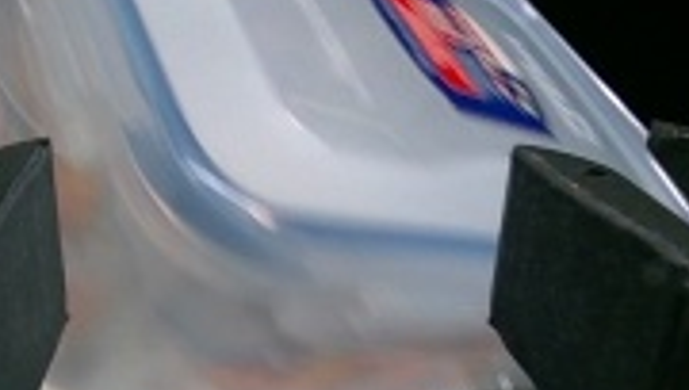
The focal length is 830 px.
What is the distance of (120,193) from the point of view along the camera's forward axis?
0.148 meters

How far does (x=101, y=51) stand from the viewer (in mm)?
149

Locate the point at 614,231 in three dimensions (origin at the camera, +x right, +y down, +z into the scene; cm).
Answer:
(2.9, 0.4, 9.5)

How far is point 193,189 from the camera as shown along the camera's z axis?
142 millimetres

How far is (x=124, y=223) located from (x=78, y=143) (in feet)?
0.060

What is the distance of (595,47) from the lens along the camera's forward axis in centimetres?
123.0

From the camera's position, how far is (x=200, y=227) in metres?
0.143

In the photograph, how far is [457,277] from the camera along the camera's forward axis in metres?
0.185

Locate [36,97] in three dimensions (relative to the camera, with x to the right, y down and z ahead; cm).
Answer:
(-6.2, -2.0, 16.2)

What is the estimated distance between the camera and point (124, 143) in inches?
5.71

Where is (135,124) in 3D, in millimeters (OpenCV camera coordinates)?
(-37, -13, 144)

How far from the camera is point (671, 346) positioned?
0.085 meters

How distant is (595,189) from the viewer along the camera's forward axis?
10.4 centimetres
